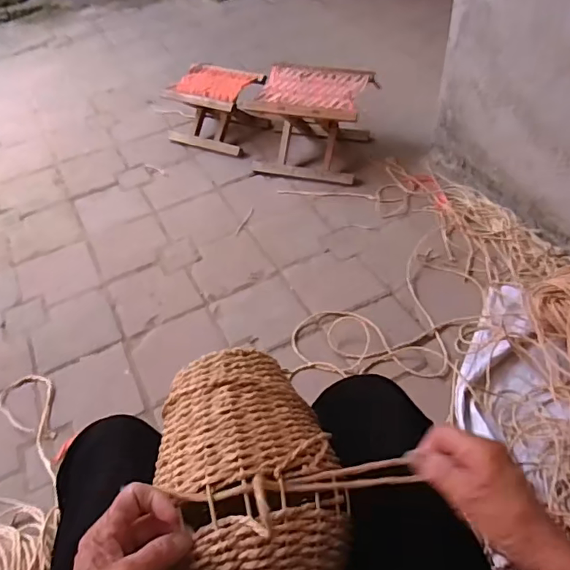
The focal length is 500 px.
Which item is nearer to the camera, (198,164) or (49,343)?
(49,343)

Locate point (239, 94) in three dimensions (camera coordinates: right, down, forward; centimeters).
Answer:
(-14.4, -60.1, 156.7)

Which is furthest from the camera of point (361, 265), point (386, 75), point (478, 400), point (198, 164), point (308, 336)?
point (386, 75)

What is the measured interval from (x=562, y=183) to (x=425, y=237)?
0.344 m

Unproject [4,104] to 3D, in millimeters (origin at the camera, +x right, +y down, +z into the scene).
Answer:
(-1204, -775, 2129)

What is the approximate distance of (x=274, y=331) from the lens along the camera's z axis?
114.6cm

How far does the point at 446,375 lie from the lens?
1.071 metres

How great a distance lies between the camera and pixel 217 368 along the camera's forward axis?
19.14 inches

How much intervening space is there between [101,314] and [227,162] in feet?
2.223

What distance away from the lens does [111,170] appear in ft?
5.422

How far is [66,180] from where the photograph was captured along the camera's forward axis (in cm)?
162.9

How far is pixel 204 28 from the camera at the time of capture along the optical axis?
2.406 meters

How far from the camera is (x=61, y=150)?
1.744 meters

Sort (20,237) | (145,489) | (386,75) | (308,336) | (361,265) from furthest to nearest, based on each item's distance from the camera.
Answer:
(386,75), (20,237), (361,265), (308,336), (145,489)

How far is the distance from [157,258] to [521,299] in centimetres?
91.7

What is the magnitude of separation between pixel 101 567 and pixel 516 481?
304 mm

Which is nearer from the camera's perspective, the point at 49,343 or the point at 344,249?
the point at 49,343

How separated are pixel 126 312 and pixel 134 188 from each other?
1.750 feet

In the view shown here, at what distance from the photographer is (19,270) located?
4.379 feet

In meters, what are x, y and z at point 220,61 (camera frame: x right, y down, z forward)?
(-0.280, -0.970, 2.151)

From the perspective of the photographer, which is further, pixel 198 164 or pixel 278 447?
pixel 198 164

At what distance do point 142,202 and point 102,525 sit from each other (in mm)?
1287

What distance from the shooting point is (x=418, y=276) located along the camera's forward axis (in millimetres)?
1265
